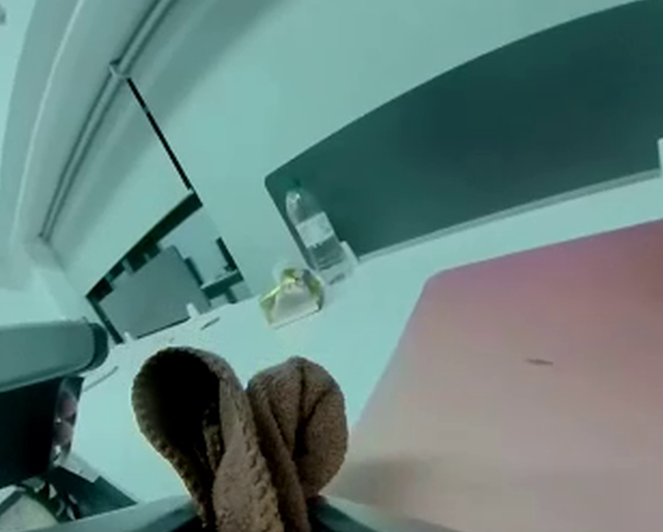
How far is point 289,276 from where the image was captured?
0.541 metres

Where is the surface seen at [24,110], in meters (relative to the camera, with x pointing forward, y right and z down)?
(1.041, -1.307, -0.785)

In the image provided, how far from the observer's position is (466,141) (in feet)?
1.744

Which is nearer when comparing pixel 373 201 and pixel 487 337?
pixel 487 337

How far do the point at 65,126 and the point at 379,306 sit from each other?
1643 millimetres

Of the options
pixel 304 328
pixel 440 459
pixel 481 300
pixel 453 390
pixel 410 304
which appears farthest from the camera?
pixel 304 328

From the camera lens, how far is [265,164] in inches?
39.97

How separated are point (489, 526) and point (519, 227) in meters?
0.455

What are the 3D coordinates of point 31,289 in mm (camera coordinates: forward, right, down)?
(1986, -2435, 89)

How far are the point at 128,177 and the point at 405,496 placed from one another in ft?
5.185

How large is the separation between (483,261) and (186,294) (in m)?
0.861

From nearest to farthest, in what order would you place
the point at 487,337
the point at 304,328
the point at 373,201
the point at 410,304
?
the point at 487,337, the point at 410,304, the point at 304,328, the point at 373,201

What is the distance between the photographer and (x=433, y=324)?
0.334 metres

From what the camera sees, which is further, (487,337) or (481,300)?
(481,300)

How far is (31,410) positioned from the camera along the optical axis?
0.117 metres

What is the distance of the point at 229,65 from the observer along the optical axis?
92.9cm

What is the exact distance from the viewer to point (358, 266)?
682 millimetres

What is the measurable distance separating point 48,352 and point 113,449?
36.2cm

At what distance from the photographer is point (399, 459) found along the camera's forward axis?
0.613 ft

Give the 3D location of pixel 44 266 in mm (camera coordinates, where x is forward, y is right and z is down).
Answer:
(1856, -2096, -92)

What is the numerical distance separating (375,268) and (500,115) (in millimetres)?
327

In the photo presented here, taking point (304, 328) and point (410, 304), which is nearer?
point (410, 304)

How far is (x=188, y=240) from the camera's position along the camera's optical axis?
2002 millimetres
